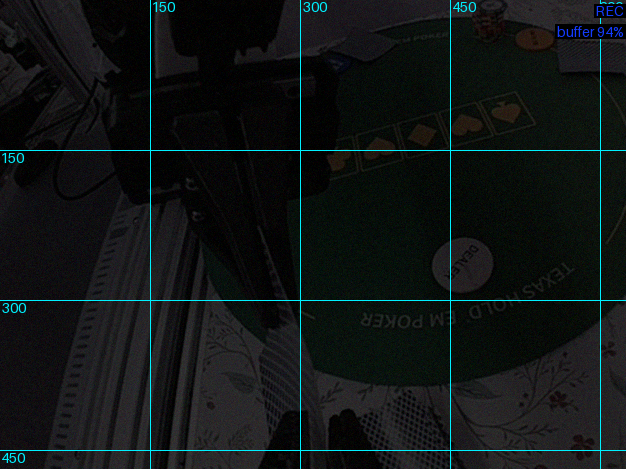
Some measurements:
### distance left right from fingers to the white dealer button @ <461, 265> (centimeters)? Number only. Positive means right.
11.3

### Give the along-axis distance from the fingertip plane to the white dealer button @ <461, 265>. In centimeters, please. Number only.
20.2

